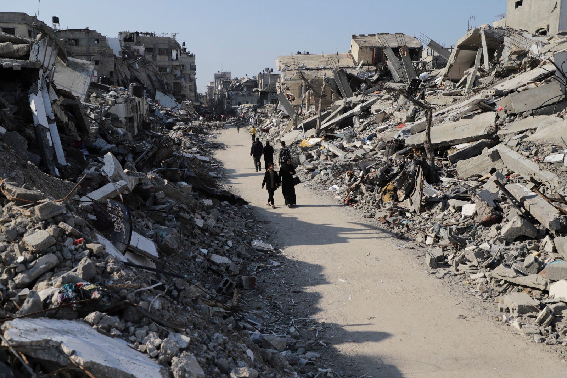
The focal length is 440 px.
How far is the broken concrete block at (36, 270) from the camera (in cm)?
358.2
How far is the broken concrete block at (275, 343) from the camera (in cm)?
468.0
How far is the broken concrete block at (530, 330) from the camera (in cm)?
490.2
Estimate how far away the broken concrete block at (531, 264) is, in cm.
595.7
